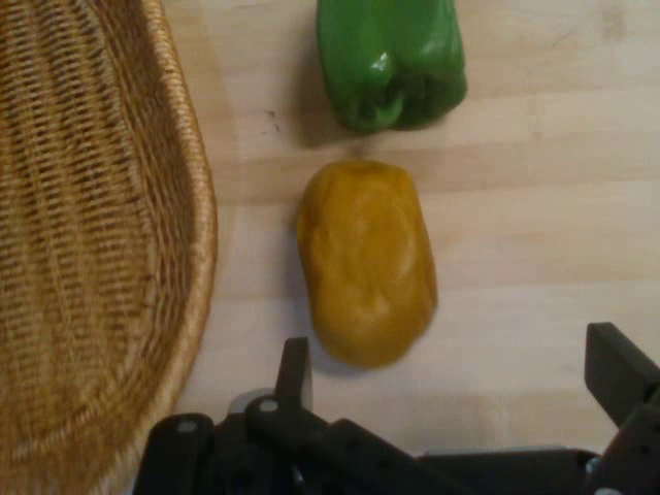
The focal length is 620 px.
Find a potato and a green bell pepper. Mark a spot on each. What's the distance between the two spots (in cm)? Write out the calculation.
Potato: at (366, 259), depth ≈ 26.3 cm
Green bell pepper: at (391, 57), depth ≈ 27.2 cm
Gap in the image plane ≈ 8.9 cm
Depth gap = 27.2 − 26.3 = 0.9 cm
Distance = √(gap in the image plane² + depth gap²) = √(8.9² + 0.9²) = 8.9 cm
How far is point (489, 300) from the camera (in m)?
0.30
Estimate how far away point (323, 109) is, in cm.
32.4
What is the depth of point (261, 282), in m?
0.31
